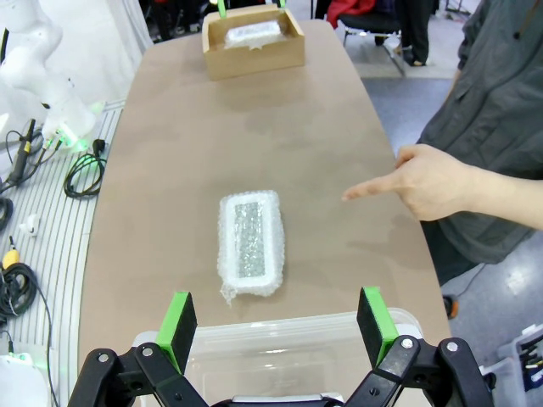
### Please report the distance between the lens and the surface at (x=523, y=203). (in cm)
About 31.0 centimeters.

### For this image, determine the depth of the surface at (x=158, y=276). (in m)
About 0.474 meters.

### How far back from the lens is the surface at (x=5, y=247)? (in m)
About 0.674 meters.

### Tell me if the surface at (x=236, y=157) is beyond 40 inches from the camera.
No.

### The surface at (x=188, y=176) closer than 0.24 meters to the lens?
No.

